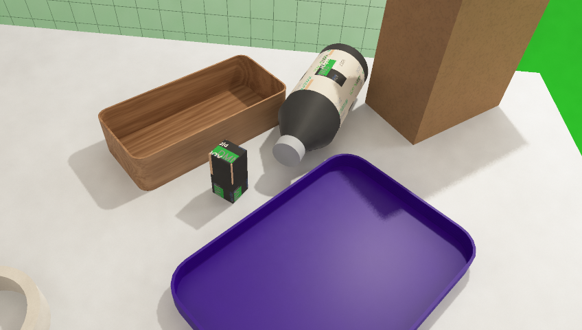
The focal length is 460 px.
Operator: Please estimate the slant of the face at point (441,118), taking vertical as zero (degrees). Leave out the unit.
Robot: 0
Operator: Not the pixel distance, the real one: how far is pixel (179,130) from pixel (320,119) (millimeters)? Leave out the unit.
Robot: 163
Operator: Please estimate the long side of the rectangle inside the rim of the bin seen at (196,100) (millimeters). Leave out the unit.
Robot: 182
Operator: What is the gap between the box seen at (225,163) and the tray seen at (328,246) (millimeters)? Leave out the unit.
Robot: 31
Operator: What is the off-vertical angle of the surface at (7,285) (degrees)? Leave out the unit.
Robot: 0
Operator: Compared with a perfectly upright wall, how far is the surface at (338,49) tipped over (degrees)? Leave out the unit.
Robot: 82
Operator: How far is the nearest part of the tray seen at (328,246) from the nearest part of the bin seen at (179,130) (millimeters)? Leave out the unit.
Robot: 87
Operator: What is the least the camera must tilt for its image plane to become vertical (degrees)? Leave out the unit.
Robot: 46
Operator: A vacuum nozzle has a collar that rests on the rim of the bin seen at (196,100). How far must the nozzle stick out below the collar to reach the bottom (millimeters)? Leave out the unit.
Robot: 44
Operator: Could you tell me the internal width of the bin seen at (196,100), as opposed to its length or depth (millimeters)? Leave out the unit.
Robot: 84
